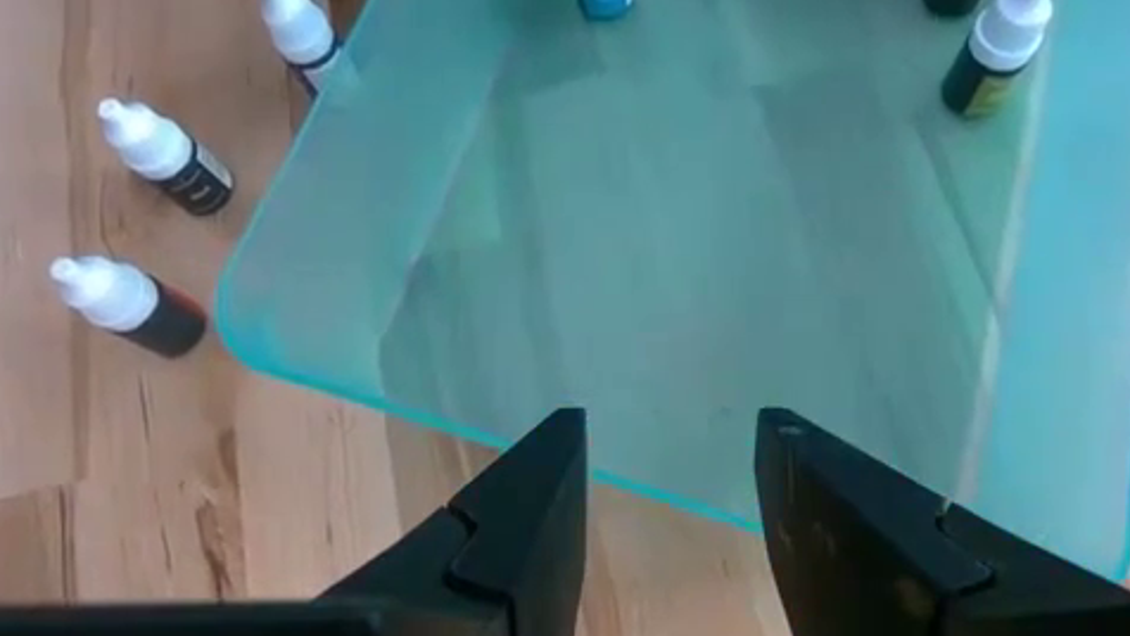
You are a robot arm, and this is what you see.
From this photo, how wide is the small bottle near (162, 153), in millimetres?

17 mm

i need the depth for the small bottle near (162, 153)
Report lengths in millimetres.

221 mm

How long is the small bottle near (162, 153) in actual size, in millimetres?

46 mm

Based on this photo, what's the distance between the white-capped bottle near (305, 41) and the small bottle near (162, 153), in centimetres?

5.3 cm

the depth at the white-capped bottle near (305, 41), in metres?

0.232 m

